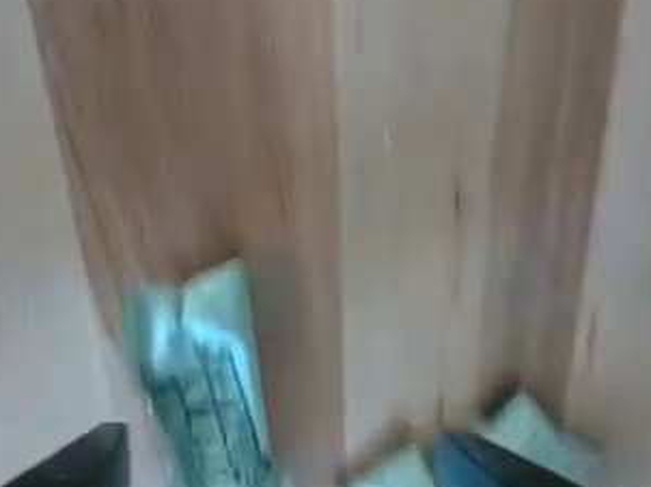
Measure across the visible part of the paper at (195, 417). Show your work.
Physical span ≈ 1.9 cm
Edge pixels: (157, 425), (261, 404)
Apparent span = √((261 - 157)² + (425 - 404)²) = 106 px
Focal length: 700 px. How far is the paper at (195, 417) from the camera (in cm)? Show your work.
Distance from the camera = focal length · physical span / apparent span = 700 · 1.9 / 106 = 12.5 cm
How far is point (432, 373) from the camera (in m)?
0.134
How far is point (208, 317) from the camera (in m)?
0.116
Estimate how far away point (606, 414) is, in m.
0.141
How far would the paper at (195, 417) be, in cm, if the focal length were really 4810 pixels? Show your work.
Distance from the camera = focal length · physical span / apparent span = 4810 · 1.9 / 106 = 86.2 cm
